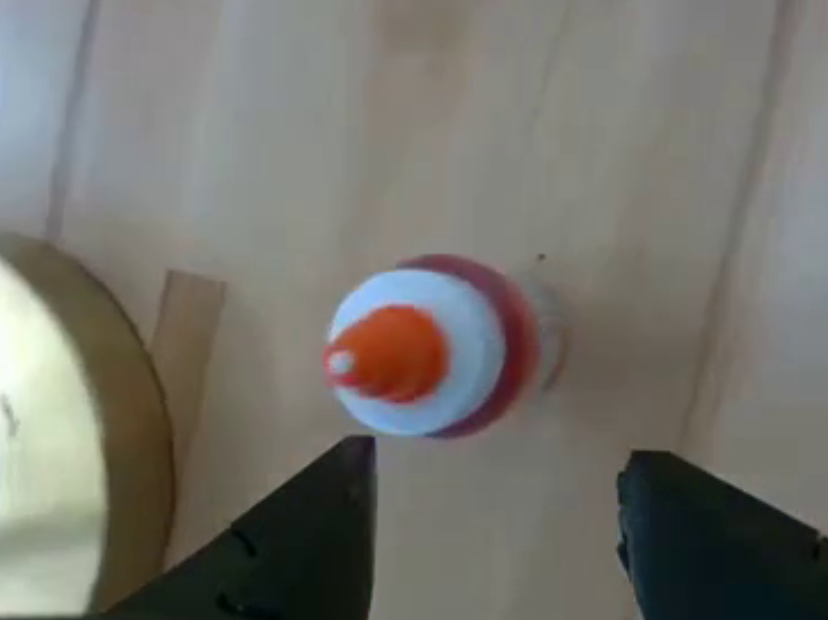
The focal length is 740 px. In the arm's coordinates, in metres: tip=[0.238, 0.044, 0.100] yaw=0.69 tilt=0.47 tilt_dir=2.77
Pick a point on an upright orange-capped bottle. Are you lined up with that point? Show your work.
Upright orange-capped bottle: pixel (433, 353)
Where the gripper would land: (563, 432)
Offset right in the image ~ -0.012 m
Offset up in the image ~ 0.017 m
Image right, in the arm's axes = (cos(yaw), sin(yaw)) = (cos(0.69), sin(0.69)) = (0.771, 0.637)
Image up, in the arm's axes = (-sin(yaw), cos(yaw)) = (-0.637, 0.771)
Move = offset right * image right + offset up * image up = -0.012 * (0.771, 0.637) + 0.017 * (-0.637, 0.771) = (-0.020, 0.005) m
Goal = tip + move = (0.238, 0.044) + (-0.020, 0.005) = (0.218, 0.049) m
Length of the move = sqrt((-0.020)**2 + 0.005**2) = 0.021 m
Lined up (within 0.02 m)? 0.021 >= 0.02, so no
